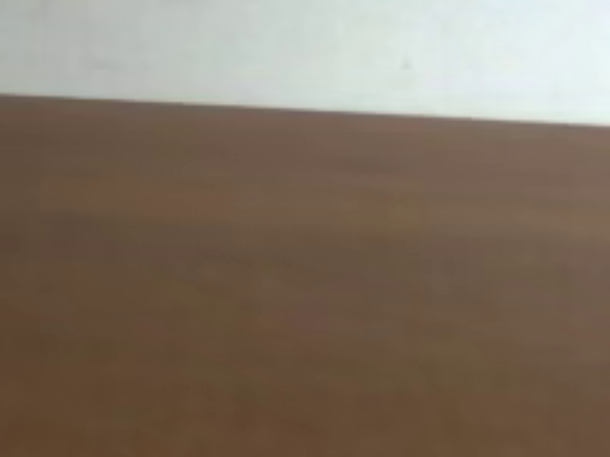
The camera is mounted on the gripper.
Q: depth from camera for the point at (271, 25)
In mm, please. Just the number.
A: 606
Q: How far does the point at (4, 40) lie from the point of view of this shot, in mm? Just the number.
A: 592
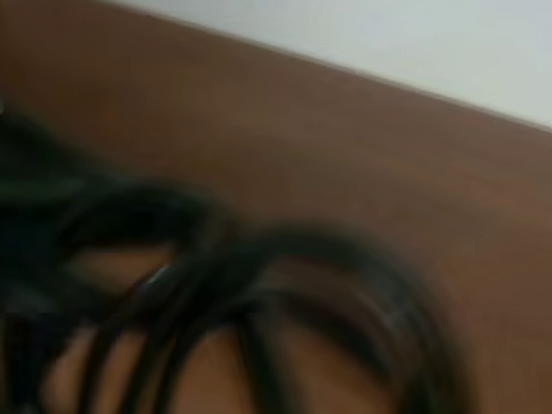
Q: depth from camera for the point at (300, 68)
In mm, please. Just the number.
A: 783
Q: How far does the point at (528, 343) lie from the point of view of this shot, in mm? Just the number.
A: 481
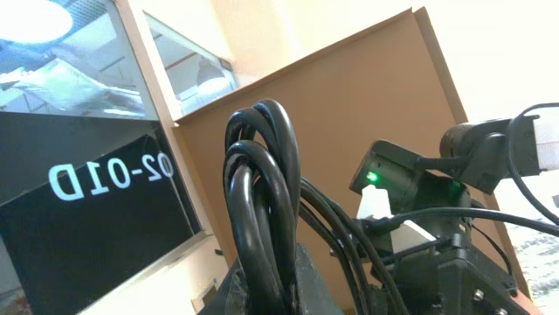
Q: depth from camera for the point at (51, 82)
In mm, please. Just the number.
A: 703
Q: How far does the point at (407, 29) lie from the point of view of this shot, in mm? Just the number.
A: 780
